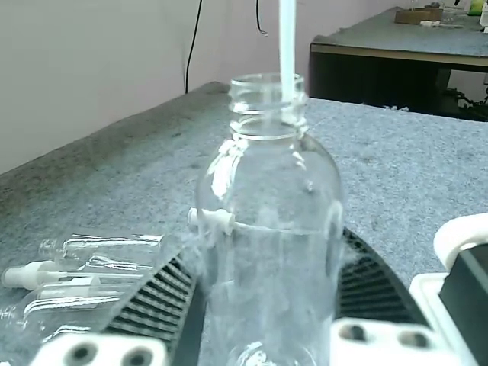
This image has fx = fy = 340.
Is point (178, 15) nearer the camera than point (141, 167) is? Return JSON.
{"estimate": false}

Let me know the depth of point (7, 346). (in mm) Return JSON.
{"estimate_mm": 236}

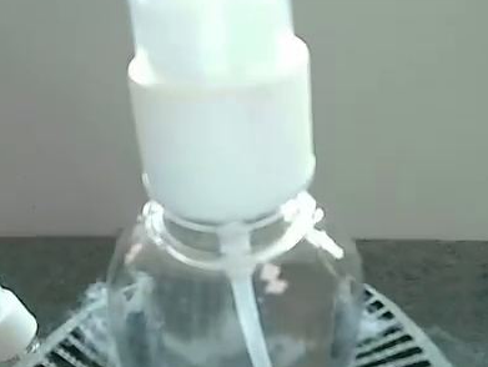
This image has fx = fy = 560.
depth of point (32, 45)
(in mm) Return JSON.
{"estimate_mm": 378}

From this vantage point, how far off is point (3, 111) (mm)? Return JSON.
{"estimate_mm": 405}

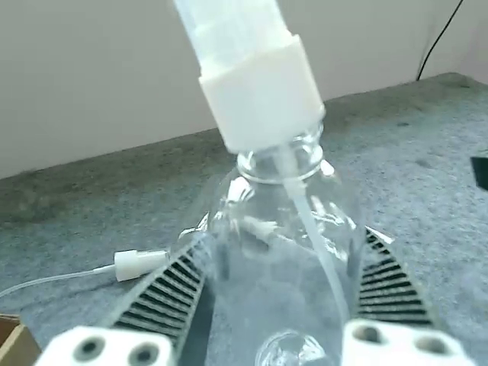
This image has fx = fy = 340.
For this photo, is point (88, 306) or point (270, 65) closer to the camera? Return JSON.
{"estimate": "point (270, 65)"}

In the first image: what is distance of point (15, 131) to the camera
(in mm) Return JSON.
{"estimate_mm": 445}

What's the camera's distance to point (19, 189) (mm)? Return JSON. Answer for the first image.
{"estimate_mm": 410}

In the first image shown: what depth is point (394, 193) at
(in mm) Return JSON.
{"estimate_mm": 366}

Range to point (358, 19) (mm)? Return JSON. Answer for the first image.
{"estimate_mm": 1369}

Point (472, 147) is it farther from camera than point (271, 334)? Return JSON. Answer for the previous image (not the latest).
{"estimate": true}

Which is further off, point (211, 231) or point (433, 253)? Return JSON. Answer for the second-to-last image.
{"estimate": "point (433, 253)"}

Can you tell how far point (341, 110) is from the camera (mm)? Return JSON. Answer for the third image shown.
{"estimate_mm": 532}

